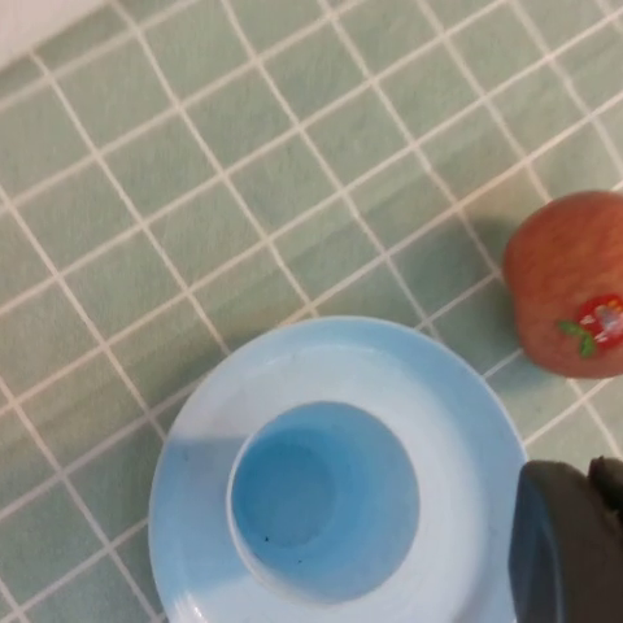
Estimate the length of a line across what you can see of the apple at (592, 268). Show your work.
Actual size ≈ 8.9 cm
Edges: (574, 195), (619, 374)
Size in pixels = sqrt((619 - 574)^2 + (374 - 195)^2) = 185 px
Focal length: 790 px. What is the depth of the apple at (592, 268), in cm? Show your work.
Distance = focal length * actual size / size in pixels = 790 * 8.9 / 185 = 38.0 cm
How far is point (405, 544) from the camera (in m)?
0.315
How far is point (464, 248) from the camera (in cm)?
43.2
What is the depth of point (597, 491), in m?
0.103
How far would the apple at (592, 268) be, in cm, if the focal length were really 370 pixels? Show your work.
Distance = focal length * actual size / size in pixels = 370 * 8.9 / 185 = 17.8 cm
